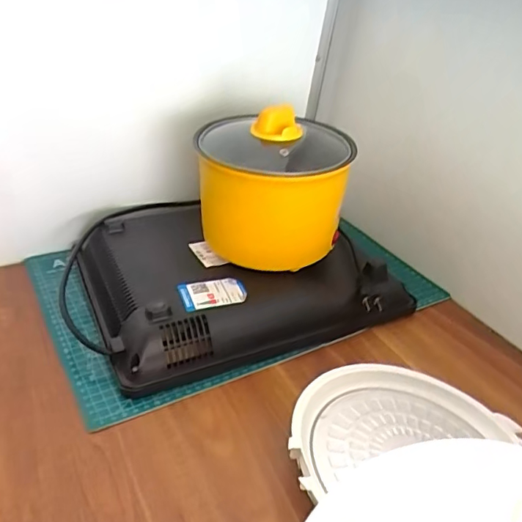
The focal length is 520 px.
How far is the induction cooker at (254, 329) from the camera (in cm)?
62.2
